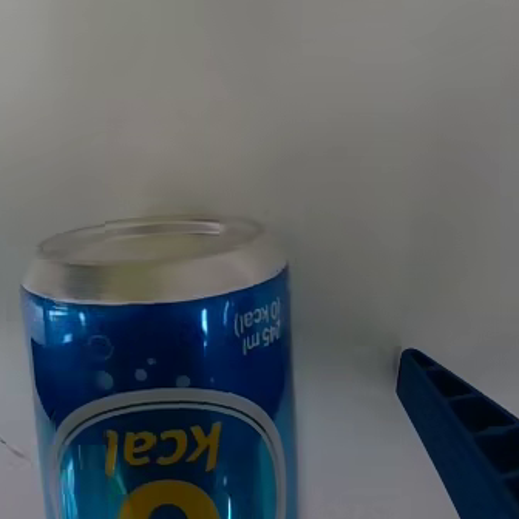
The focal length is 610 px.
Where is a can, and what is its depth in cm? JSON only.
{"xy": [164, 402], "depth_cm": 9.9}
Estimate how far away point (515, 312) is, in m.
0.14
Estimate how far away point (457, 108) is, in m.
0.13
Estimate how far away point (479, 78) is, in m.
0.13
